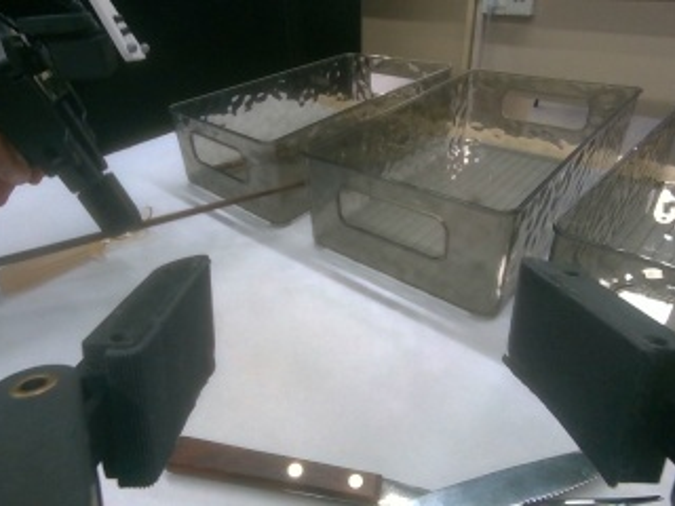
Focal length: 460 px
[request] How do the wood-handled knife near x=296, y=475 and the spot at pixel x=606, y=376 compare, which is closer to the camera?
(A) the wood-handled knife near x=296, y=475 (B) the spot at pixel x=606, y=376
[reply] (B)
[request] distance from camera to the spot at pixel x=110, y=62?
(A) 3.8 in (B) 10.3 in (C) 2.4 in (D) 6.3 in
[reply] (B)
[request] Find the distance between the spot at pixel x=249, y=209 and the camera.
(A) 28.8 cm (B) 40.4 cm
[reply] (B)
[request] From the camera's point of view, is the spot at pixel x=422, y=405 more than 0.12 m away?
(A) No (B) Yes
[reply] (B)
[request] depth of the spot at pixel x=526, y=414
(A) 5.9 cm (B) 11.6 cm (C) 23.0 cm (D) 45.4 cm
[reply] (C)
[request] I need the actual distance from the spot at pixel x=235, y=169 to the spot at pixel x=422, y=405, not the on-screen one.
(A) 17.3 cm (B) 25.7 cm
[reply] (B)
